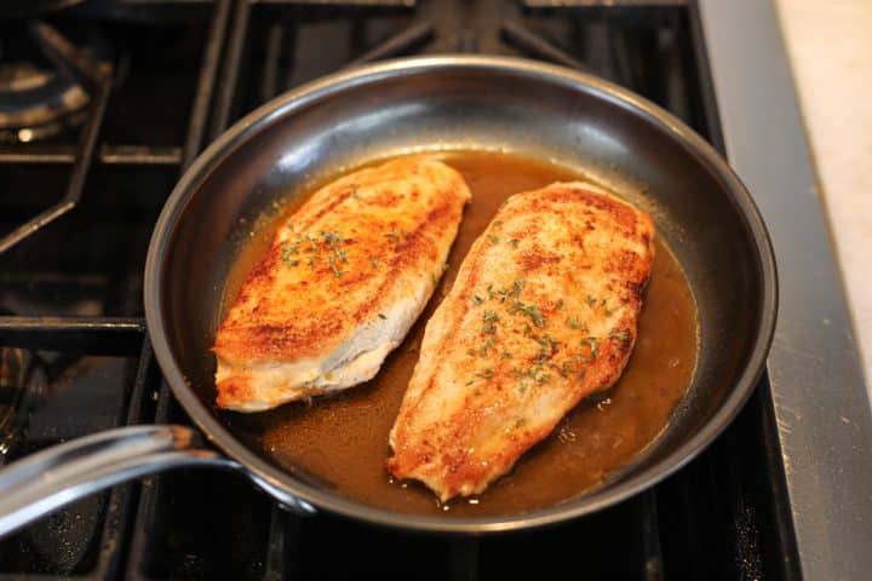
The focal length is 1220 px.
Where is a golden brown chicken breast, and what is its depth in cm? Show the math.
Pixel: (522, 335)
Edge pixels: (423, 481), (617, 200)
Size in the image = sqrt((617 - 423)^2 + (481 - 200)^2) = 341 px
Real size: about 14.7 cm
Distance = focal length * real size / size in the image = 1220 * 14.7 / 341 = 52.6 cm
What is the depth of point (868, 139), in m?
0.635
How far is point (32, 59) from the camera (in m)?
0.695
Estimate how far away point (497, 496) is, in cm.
49.9
